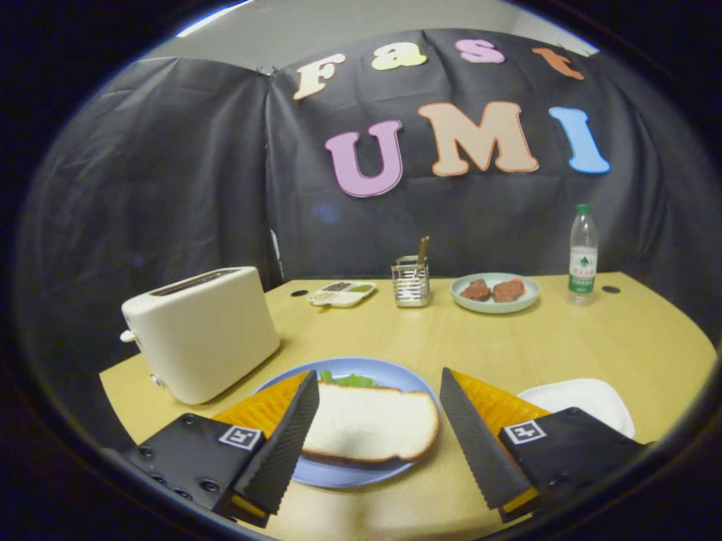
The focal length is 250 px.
checking depth order, the spot at (295, 116) or the spot at (413, 260) nearer the camera?
1) the spot at (295, 116)
2) the spot at (413, 260)
Answer:
2
Would you say the spot at (553, 188) is behind the spot at (429, 415), depth-wise, from the camera's view?
1) Yes
2) No
Answer:
1
I'd like to know which is nearer the camera: the spot at (284, 338) or the spot at (268, 245).
1) the spot at (268, 245)
2) the spot at (284, 338)
Answer:
2
From this vantage point, how far off is the spot at (193, 324)?
1) 16.8cm
2) 24.8cm
Answer:
2
Measure how far the spot at (553, 188) and the spot at (193, 324) are from each other.
1) 68.4cm
2) 137.8cm
3) 97.1cm
4) 195.7cm
Answer:
3
